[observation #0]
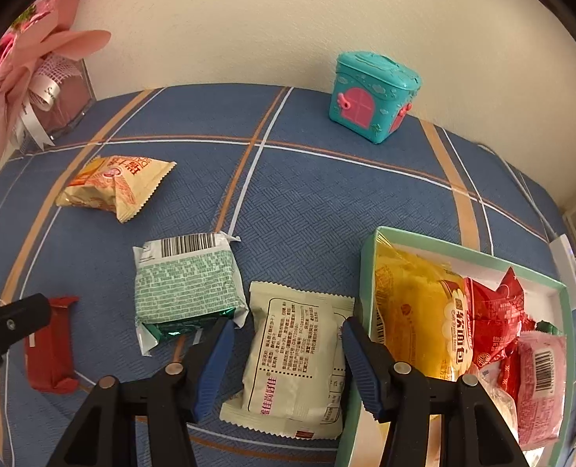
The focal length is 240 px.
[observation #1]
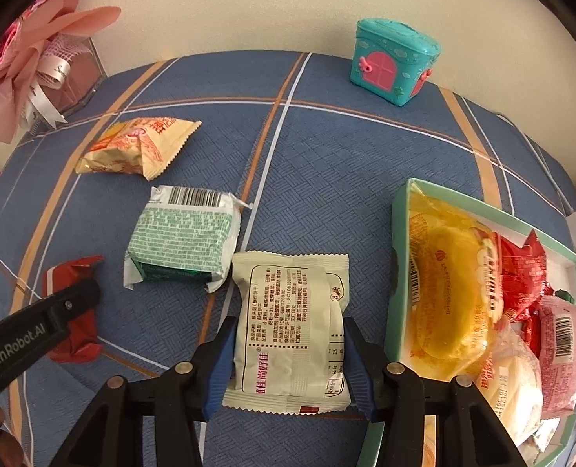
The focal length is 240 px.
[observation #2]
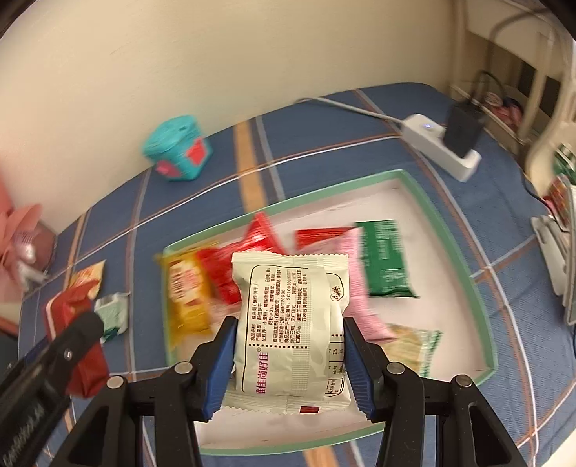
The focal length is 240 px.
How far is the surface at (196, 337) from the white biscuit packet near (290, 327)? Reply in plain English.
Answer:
~166 millimetres
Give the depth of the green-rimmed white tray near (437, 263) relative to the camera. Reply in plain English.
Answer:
Close to 209 millimetres.
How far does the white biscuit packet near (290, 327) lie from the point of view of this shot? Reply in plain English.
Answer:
103 millimetres from the camera.
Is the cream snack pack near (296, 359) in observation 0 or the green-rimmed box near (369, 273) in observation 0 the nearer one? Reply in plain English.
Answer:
Should be the cream snack pack.
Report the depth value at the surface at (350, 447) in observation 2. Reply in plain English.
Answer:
142 millimetres or so.
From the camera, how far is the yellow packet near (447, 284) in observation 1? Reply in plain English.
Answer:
Depth: 93 millimetres.
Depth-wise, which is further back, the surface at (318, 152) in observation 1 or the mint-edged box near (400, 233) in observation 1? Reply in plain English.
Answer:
The surface at (318, 152) in observation 1 is the farther one.
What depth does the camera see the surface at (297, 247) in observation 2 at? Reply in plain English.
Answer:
It's 250 millimetres away.
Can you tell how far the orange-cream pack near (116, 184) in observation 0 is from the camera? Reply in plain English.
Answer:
Depth: 136 millimetres.
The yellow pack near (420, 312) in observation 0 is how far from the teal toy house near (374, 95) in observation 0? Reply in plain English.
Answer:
My estimate is 196 millimetres.
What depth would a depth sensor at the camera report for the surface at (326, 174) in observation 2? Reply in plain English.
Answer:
Depth: 293 millimetres.
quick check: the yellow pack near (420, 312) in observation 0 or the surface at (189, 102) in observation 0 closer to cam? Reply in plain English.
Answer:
The yellow pack near (420, 312) in observation 0, by the look of it.
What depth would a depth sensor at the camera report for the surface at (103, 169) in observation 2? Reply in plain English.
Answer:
Around 384 millimetres.
